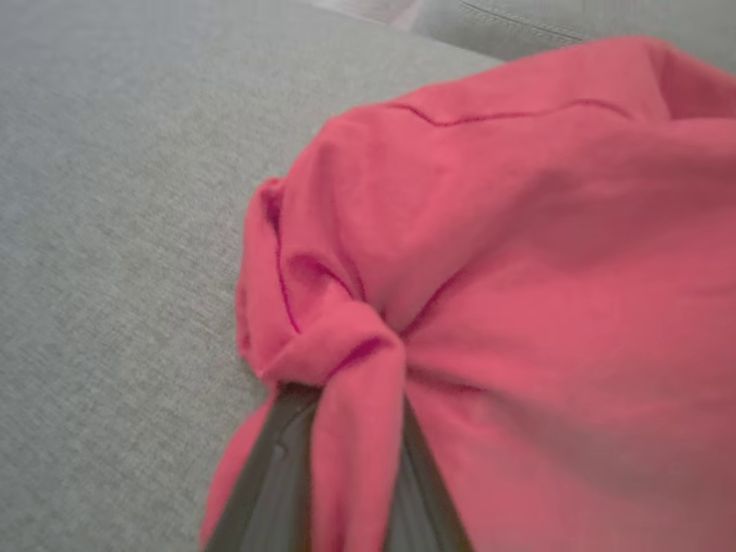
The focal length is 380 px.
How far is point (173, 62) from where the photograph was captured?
19.1cm

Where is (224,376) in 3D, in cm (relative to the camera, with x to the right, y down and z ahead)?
(-4.0, 2.8, 10.0)

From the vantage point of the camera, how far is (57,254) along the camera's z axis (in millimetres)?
118

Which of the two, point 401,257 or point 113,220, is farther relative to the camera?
point 113,220

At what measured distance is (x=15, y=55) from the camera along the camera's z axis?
18.7 cm

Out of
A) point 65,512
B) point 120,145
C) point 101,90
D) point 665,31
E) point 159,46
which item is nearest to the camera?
point 65,512

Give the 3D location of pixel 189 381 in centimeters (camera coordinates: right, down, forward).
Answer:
(-4.9, 2.9, 9.9)

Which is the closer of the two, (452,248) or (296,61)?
(452,248)

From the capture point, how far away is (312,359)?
75mm

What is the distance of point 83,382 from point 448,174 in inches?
4.39

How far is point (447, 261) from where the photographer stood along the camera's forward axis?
0.090 metres

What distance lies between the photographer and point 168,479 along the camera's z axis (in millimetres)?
86

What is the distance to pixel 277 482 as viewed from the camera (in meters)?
0.059

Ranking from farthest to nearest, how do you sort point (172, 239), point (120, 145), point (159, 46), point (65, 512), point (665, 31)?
point (665, 31) → point (159, 46) → point (120, 145) → point (172, 239) → point (65, 512)

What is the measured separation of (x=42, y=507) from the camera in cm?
8.1

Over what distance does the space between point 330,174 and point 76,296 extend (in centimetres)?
8.9

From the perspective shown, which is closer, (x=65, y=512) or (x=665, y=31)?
(x=65, y=512)

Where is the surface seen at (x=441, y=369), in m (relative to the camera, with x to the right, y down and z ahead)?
(0.017, 0.022, 0.089)

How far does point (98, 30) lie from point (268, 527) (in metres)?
0.272

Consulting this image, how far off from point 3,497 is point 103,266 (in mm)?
69

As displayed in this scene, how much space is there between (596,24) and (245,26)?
310 millimetres

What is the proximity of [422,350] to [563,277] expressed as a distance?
0.037m

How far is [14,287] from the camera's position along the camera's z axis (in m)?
0.110
